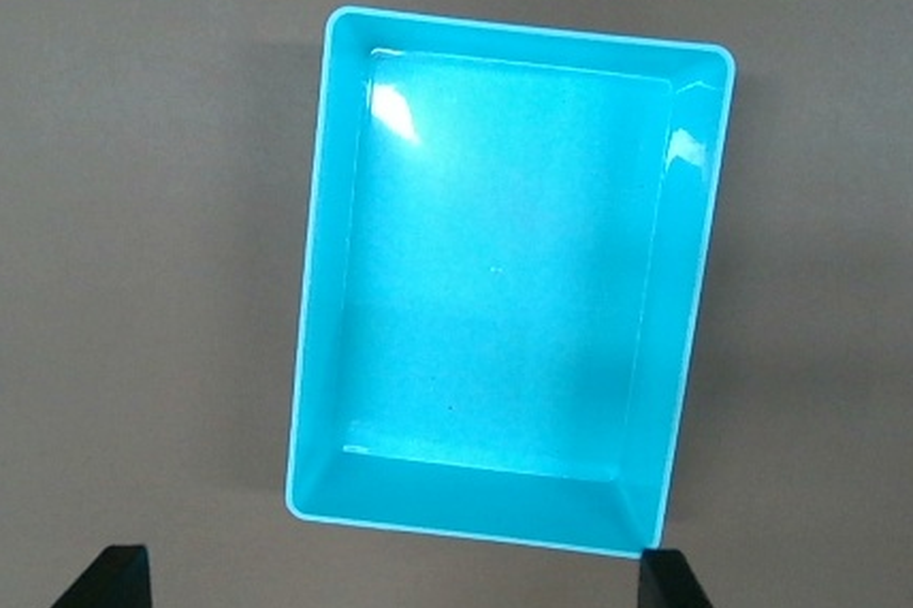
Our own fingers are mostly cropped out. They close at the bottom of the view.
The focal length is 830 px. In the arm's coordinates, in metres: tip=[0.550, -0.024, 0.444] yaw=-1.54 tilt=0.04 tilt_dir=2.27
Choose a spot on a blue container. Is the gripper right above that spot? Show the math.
Blue container: pixel (314, 278)
Spot straight below the gripper: (451, 300)
Error right in the picture ~ -0.084 m
Error up in the picture ~ 0.027 m
Picture right, in the arm's axes = (cos(yaw), sin(yaw)) = (cos(-1.54), sin(-1.54)) = (0.031, -1.000)
Picture up, in the arm's axes = (-sin(yaw), cos(yaw)) = (1.000, 0.031)
Move = error right * picture right + error up * picture up = -0.084 * (0.031, -1.000) + 0.027 * (1.000, 0.031) = (0.024, 0.085) m
New position = tip + move = (0.550, -0.024) + (0.024, 0.085) = (0.574, 0.061) m
Length of the move = sqrt(0.024**2 + 0.085**2) = 0.088 m
Lined up (within 0.02 m)? 0.088 >= 0.02, so no
